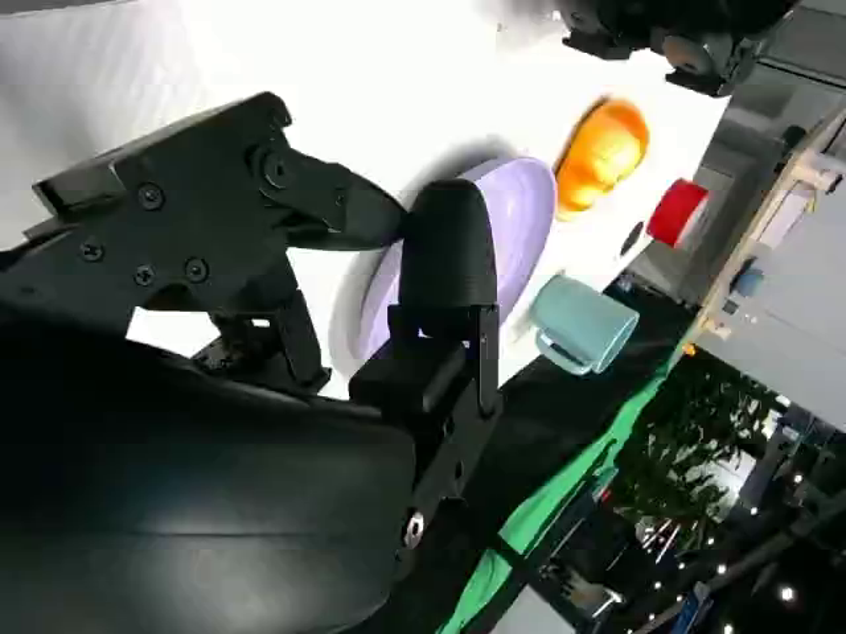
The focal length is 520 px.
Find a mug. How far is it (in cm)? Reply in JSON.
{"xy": [586, 326], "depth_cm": 53.8}
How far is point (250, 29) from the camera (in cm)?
17.3
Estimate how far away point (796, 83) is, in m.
2.140
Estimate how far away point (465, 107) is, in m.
0.285
